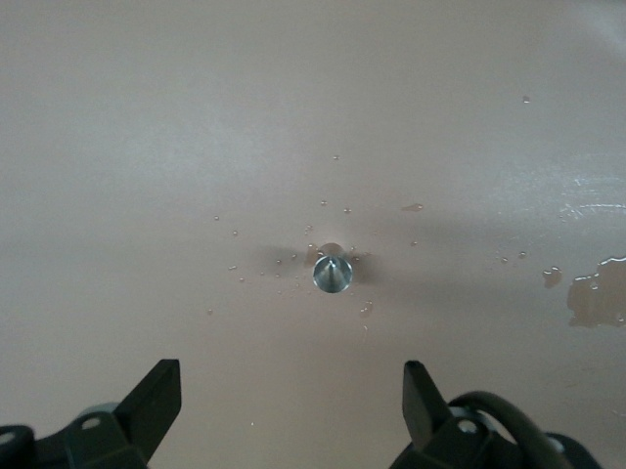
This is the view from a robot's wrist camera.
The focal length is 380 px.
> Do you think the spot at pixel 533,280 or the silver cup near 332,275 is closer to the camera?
the silver cup near 332,275
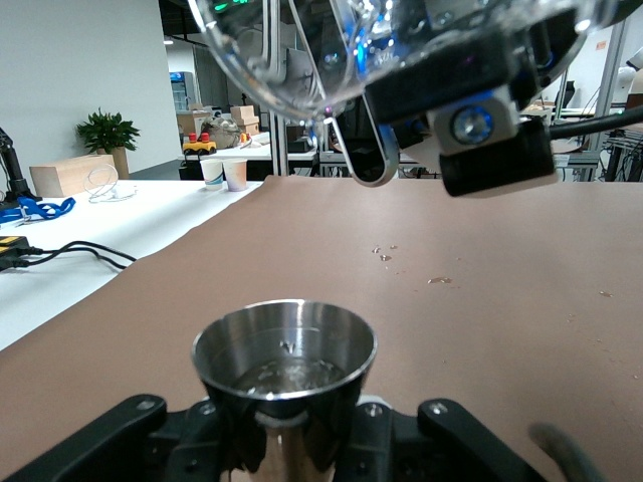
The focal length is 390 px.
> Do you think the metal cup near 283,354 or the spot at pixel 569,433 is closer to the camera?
the metal cup near 283,354
